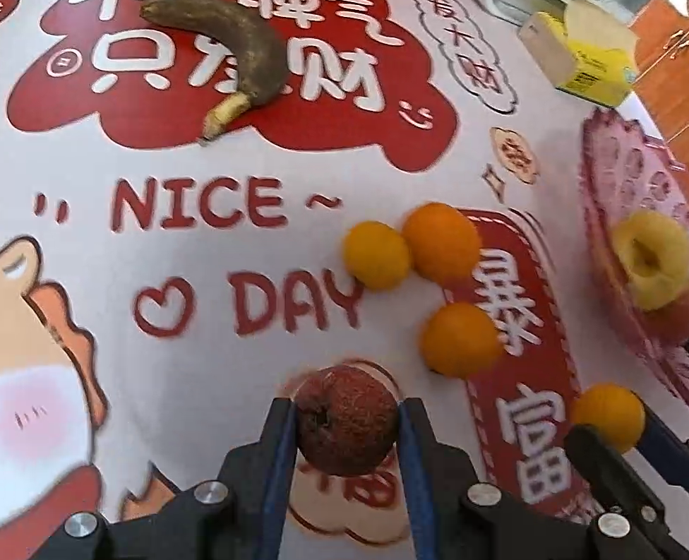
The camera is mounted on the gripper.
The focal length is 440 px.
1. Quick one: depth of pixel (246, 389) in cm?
roughly 18.6 centimeters
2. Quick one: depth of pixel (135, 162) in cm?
roughly 21.0 centimeters
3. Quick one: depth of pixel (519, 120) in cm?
roughly 35.7 centimeters
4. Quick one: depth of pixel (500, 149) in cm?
roughly 32.3 centimeters
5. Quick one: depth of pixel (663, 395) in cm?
roughly 29.1 centimeters
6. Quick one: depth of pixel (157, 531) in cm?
roughly 6.3 centimeters
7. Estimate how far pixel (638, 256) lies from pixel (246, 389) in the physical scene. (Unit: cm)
roughly 25.3 centimeters
